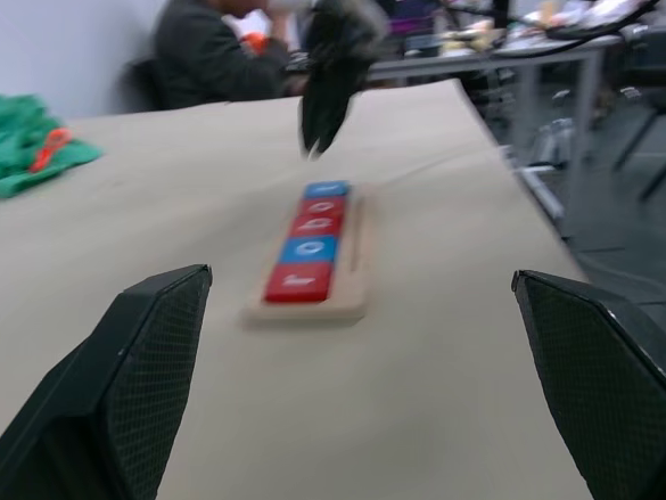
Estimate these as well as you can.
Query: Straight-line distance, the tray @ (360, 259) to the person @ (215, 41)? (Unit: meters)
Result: Roughly 0.908 m.
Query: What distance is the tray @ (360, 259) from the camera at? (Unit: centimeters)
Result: Roughly 24.7 cm.
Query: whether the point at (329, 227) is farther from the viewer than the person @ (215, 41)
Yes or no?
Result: no
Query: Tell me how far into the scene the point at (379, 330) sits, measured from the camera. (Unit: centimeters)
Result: The depth is 21.0 cm.
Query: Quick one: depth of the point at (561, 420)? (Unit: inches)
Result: I'd say 3.2 in.
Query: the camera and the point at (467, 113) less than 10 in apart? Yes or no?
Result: no
